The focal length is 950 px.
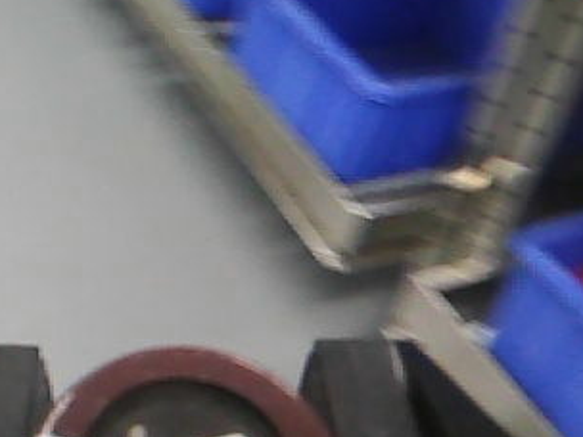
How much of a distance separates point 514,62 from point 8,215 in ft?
2.561

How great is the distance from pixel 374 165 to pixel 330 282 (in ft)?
0.813

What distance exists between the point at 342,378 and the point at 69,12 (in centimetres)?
178.0

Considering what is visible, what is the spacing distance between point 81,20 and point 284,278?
71.9cm

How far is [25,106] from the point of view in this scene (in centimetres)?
158.2

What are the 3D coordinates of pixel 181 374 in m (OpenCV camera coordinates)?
(-0.013, 0.019, 0.115)

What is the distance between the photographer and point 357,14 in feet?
4.751

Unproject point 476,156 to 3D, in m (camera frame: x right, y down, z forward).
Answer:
(0.209, -0.072, 1.117)

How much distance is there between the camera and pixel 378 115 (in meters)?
1.142

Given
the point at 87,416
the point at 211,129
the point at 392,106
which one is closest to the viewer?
the point at 87,416

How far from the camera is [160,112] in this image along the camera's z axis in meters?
1.619

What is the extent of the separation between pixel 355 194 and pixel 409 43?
454 mm

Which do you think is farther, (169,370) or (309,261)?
(309,261)

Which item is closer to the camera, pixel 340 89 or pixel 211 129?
pixel 340 89

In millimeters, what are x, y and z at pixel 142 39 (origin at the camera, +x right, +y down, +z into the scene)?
(-280, -341, 1767)

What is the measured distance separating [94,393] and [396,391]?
37 millimetres

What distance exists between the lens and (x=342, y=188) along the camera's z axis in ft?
3.967

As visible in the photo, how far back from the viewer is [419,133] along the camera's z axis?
3.933ft

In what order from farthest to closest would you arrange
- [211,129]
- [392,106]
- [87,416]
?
[211,129]
[392,106]
[87,416]

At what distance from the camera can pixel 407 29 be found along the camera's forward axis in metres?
1.535

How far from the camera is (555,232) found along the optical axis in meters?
1.070

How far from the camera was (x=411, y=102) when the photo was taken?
3.766 feet

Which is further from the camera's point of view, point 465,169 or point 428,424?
point 465,169
